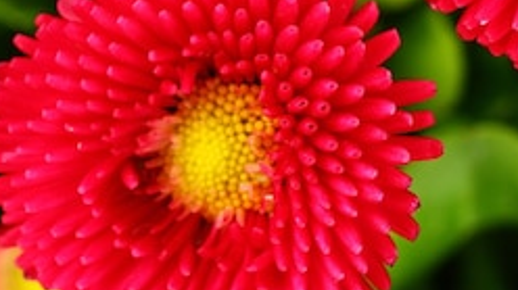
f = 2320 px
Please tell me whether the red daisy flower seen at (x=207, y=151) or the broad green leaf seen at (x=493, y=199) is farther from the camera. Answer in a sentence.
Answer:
Checking the red daisy flower seen at (x=207, y=151) against the broad green leaf seen at (x=493, y=199), the farther from the camera turns out to be the broad green leaf.
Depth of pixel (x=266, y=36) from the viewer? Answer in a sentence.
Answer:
From where the picture was taken, pixel (x=266, y=36) is about 0.169 metres away.
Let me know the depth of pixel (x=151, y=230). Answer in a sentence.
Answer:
The camera sees pixel (x=151, y=230) at a depth of 0.175 metres.
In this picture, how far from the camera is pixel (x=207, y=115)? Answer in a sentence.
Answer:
Along the camera's viewing axis, pixel (x=207, y=115) is 0.175 metres out.
